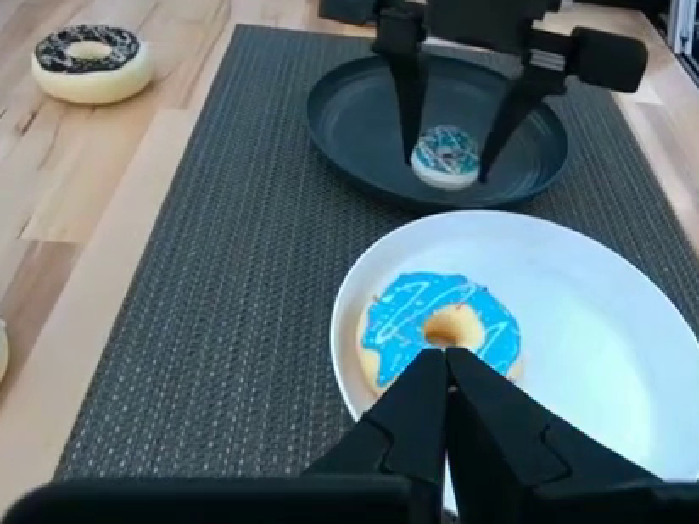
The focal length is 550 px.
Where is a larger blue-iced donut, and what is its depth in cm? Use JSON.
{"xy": [443, 326], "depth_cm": 27.3}
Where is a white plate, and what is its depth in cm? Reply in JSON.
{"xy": [615, 360], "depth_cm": 30.0}
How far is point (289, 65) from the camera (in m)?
0.483
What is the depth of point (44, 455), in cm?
23.5
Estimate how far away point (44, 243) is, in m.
0.314
